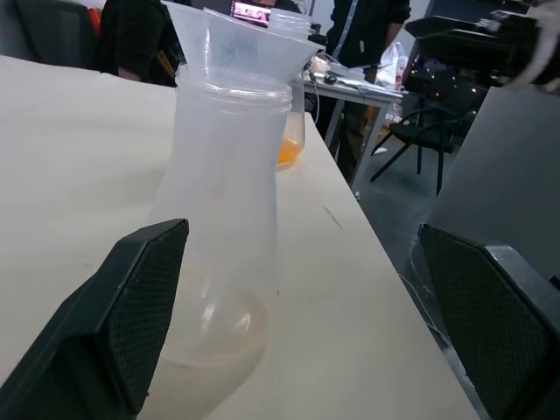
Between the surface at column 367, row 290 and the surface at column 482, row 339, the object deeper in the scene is the surface at column 367, row 290.
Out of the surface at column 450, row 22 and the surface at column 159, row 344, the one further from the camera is the surface at column 450, row 22.
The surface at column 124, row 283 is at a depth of 0.064m.
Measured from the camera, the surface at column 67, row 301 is 0.062m away.
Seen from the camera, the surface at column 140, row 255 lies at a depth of 0.071m.
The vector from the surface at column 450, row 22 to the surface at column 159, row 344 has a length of 0.271m.
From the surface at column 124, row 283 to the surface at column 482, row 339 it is 0.073m.
